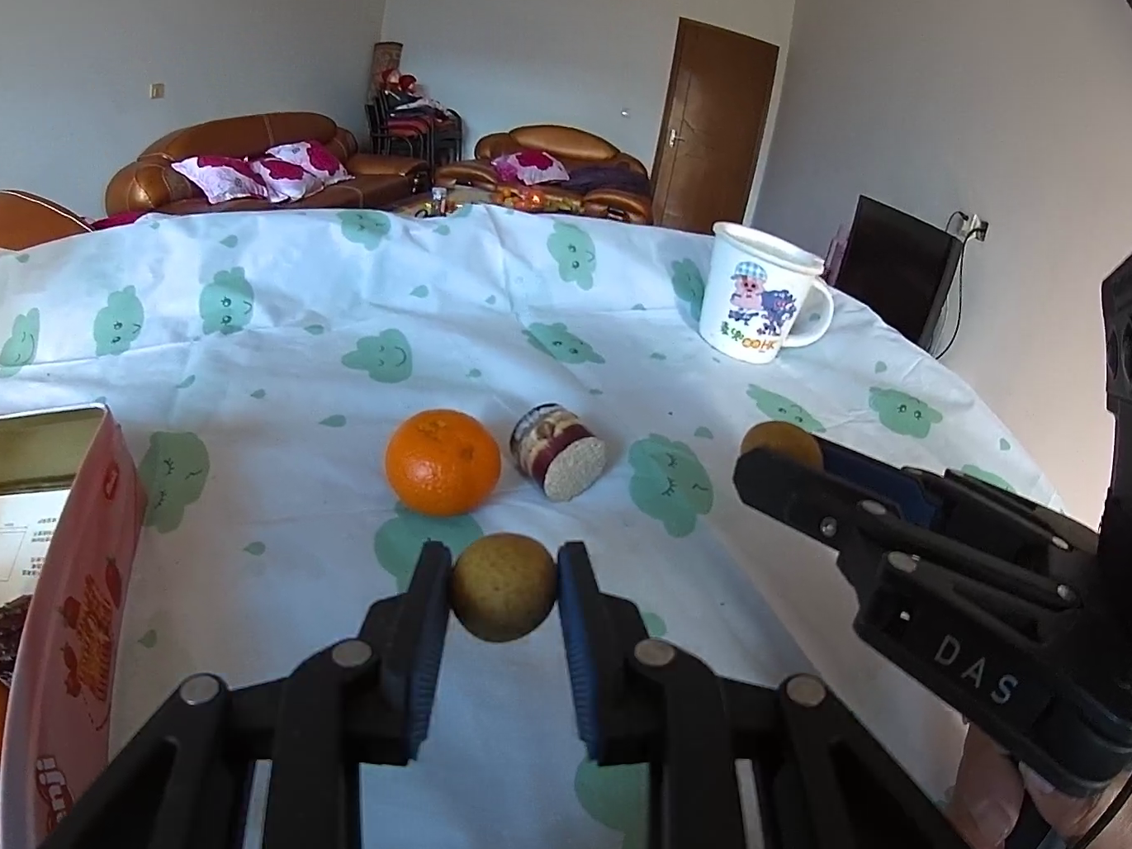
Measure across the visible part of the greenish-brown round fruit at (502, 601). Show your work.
True size ≈ 2.5 cm
Opposite edges: (502, 533), (502, 641)
Size in pixels = 641 - 533 = 108 px
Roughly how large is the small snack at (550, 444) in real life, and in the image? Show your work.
True size ≈ 4.3 cm
Opposite edges: (523, 417), (590, 484)
Size in pixels = √((590 - 523)² + (484 - 417)²) = 95 px
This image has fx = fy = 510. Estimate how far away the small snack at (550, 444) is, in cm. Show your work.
Depth = focal length × true size / size in pixels = 510 × 4.3 / 95 = 23.1 cm
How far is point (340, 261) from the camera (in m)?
0.355
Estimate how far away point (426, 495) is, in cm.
19.2
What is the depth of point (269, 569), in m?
0.169
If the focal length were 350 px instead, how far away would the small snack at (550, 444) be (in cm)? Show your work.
Depth = focal length × true size / size in pixels = 350 × 4.3 / 95 = 15.8 cm
